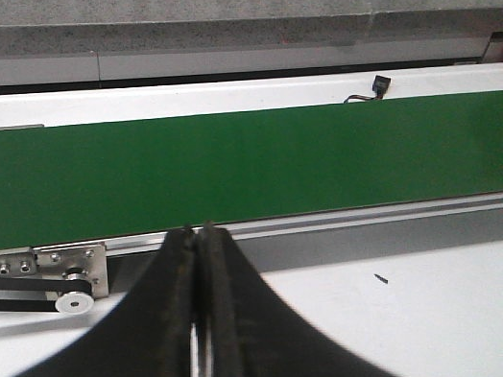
sideways offset the long green conveyor belt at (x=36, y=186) vs gripper
a. left: 0.132 m
b. right: 0.132 m
Answer:
a.
how far is the long green conveyor belt in front of gripper along the direction its pointing
a. 0.146 m
b. 0.273 m
c. 0.078 m
Answer:
b.
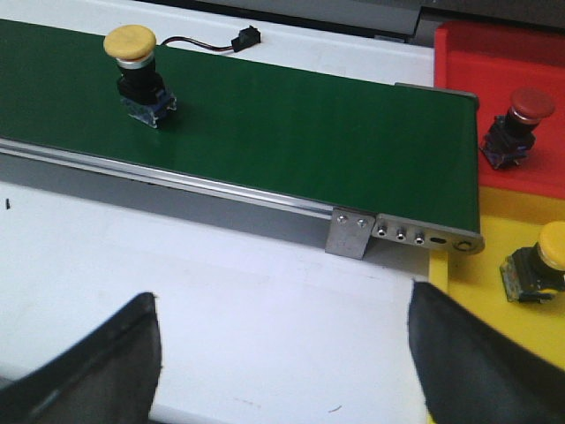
sideways offset the red button at (x=532, y=103) vs gripper
a. left: 0.223 m
b. right: 0.223 m
Answer:
b.
how far is the green conveyor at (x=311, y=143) in front of gripper along the direction its pointing
a. 0.265 m
b. 0.410 m
c. 0.983 m
d. 0.635 m
Answer:
a.
